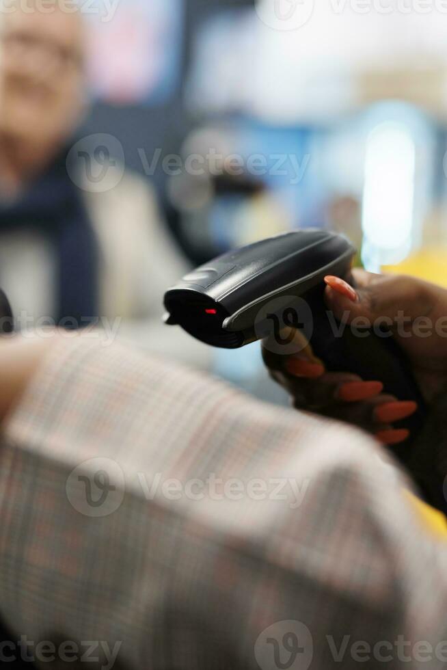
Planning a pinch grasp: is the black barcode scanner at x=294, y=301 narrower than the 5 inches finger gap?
yep

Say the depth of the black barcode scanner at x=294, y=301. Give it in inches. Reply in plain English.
The black barcode scanner at x=294, y=301 sits about 21.4 inches away.

